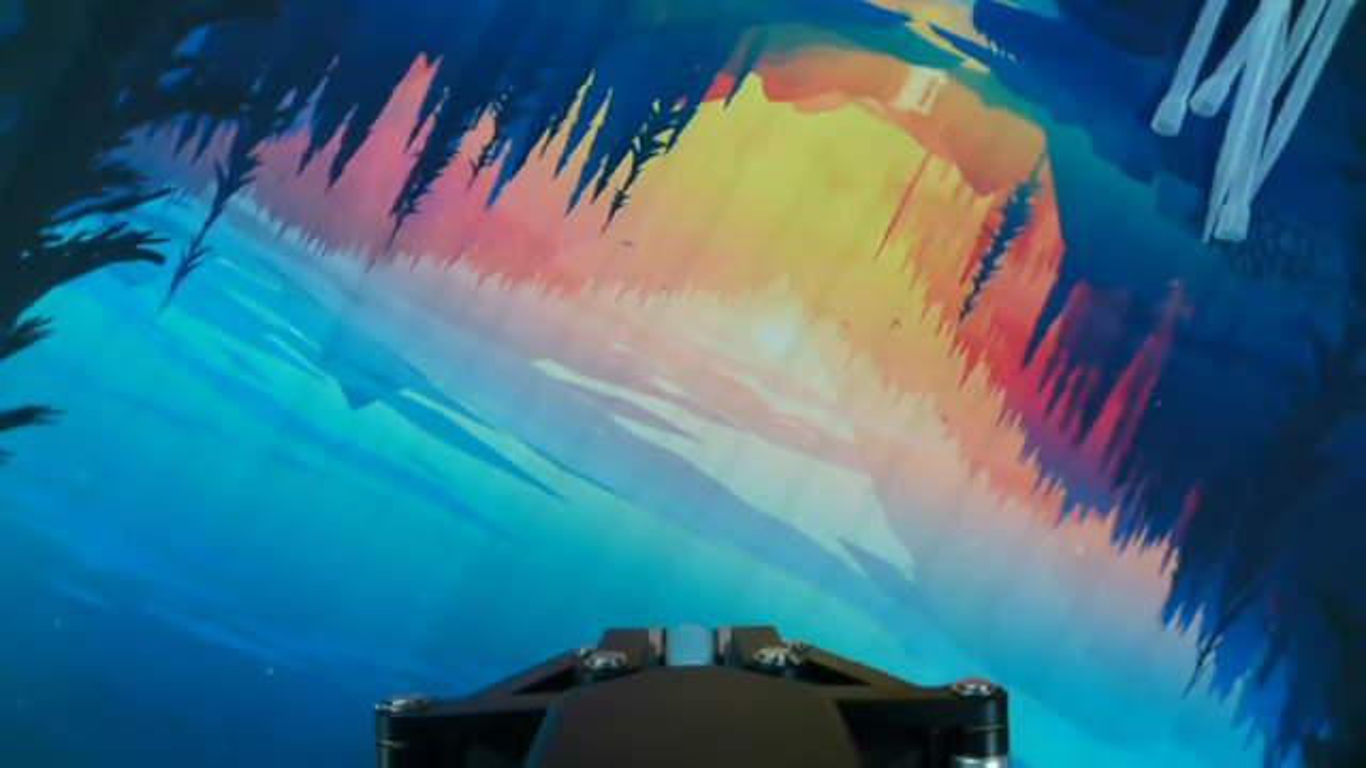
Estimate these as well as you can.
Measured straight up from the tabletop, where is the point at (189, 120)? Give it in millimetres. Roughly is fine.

about 0 mm

